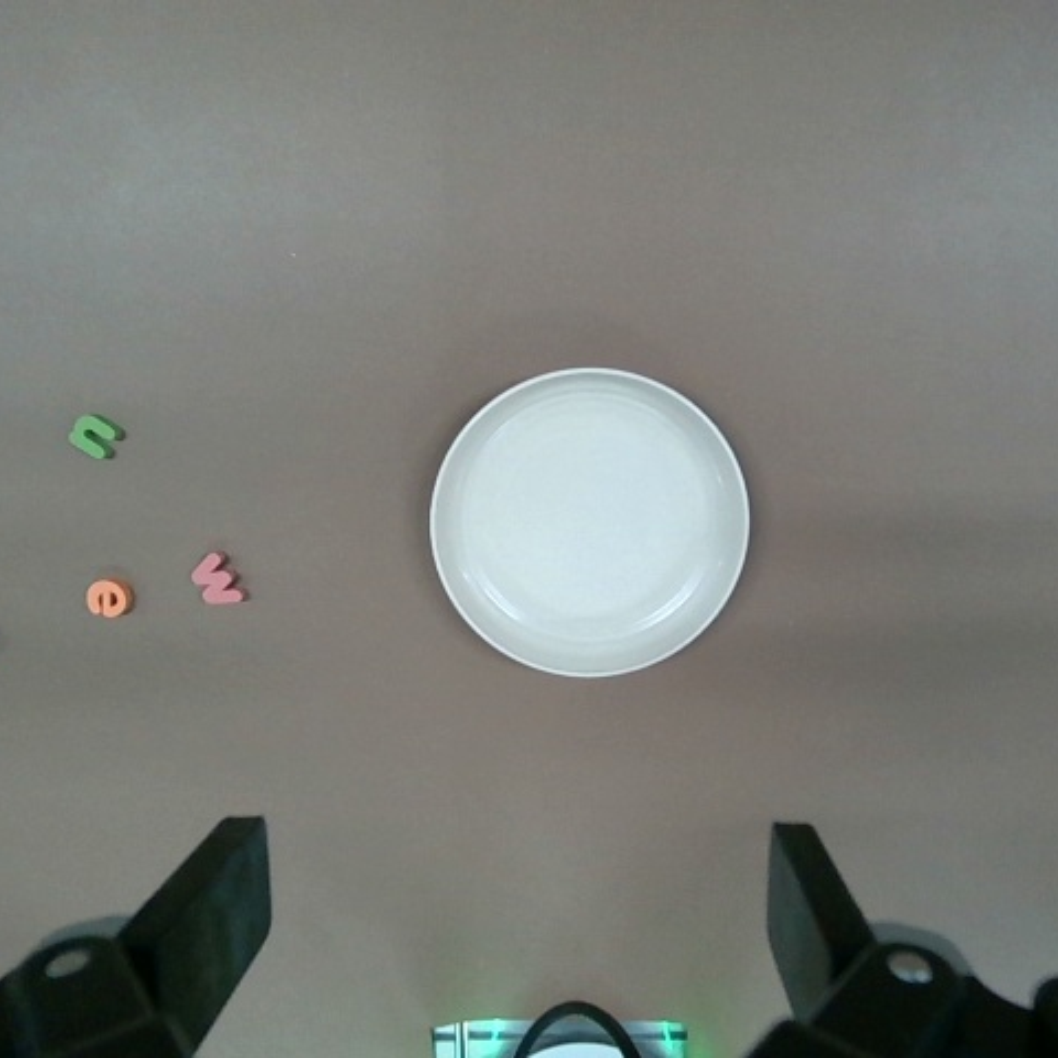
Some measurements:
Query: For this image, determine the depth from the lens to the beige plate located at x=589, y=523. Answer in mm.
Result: 552 millimeters
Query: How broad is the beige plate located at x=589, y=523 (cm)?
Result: 20.1 centimeters
